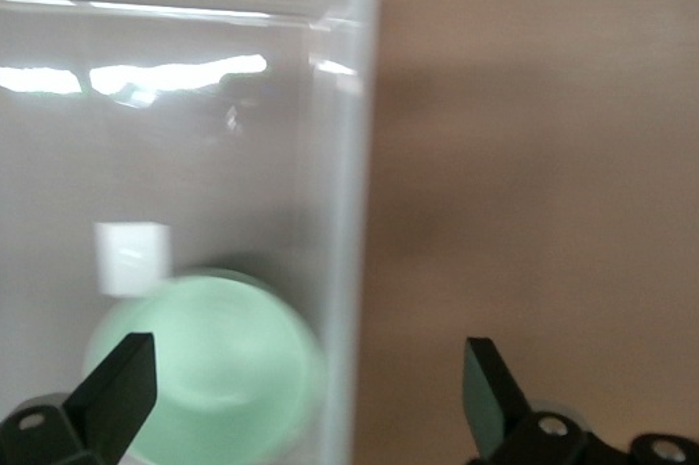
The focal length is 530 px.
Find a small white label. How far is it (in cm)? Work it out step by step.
Pixel: (131, 254)
Edge pixels: (131, 222), (135, 297)
Size in pixels = sqrt((135 - 131)^2 + (297 - 222)^2) = 75 px
Physical size: about 4.8 cm
Distance from the camera = focal length * physical size / size in pixels = 530 * 4.8 / 75 = 33.9 cm
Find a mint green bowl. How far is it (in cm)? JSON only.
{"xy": [212, 377], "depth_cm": 33.5}
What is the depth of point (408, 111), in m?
0.33
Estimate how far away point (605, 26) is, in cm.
33.2
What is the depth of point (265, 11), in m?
0.30
